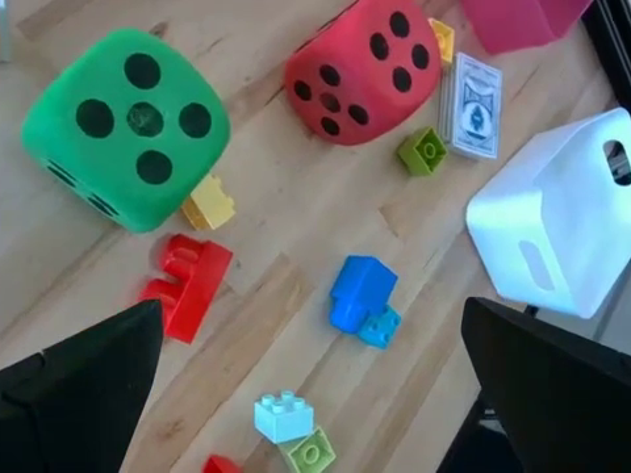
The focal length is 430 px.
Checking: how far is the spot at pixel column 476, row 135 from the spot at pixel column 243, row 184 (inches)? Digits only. 9.7
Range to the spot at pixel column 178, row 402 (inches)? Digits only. 11.1
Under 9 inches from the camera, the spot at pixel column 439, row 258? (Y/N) N.
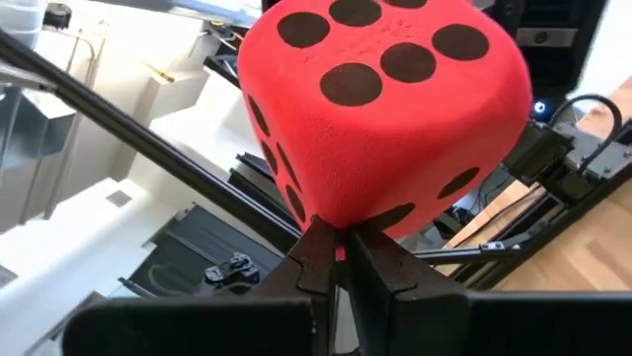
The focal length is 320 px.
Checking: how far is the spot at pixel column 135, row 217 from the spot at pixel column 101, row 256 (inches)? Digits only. 23.9
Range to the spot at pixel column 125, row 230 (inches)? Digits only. 147.1
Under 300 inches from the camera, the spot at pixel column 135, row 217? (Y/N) Y.
